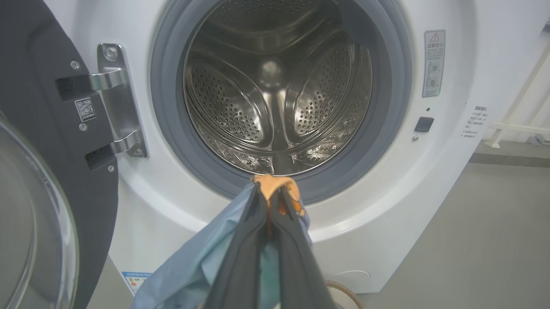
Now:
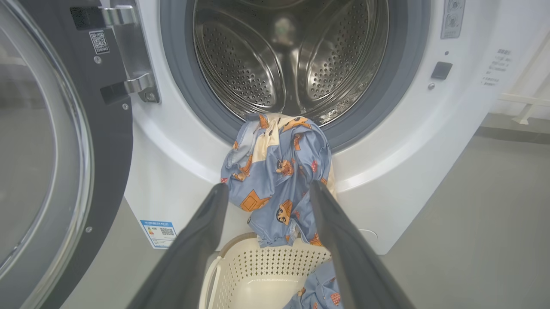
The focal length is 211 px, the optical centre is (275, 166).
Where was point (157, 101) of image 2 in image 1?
[144, 155]
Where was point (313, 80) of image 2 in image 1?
[299, 117]
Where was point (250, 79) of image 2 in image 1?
[238, 116]
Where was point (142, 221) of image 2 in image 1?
[124, 273]
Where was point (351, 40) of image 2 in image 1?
[335, 81]
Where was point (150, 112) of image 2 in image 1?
[137, 166]
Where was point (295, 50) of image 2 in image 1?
[282, 90]
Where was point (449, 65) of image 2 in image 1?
[431, 119]
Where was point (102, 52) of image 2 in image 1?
[88, 118]
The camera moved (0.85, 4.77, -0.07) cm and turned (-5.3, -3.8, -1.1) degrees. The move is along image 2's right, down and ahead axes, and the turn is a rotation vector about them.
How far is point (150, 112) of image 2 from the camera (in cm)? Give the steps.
In image 1: (137, 166)
Lens distortion: small
Without the rotation = (137, 166) rotated by (5.3, 3.8, 1.1) degrees = (156, 144)
Disparity in y = 144 - 112 = 32 px
Pixels from centre = 144 - 166 = -22 px
Depth = (focal length * move down - pixels from centre * move ahead) / disparity = (211 * 4.77 - (-22) * (-0.07)) / 32 = (1006.47 - 1.54) / 32 = 1004.93 / 32 = 31.4 cm
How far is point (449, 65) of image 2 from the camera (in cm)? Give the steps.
In image 1: (431, 119)
Lens distortion: too large to triangulate
Depth: about 27.4 cm
